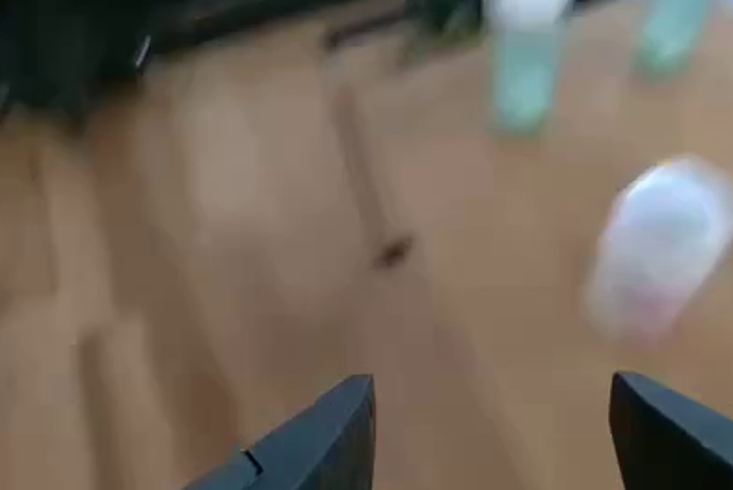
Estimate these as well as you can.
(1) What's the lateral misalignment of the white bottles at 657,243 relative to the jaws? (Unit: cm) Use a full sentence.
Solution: Lining my fingers up with the white bottles at 657,243 takes a sideways move of 4.9 centimetres to the right.
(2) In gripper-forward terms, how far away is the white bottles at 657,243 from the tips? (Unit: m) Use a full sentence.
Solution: In the gripper's forward direction, the gap from the tips to the white bottles at 657,243 measures 0.070 metres.
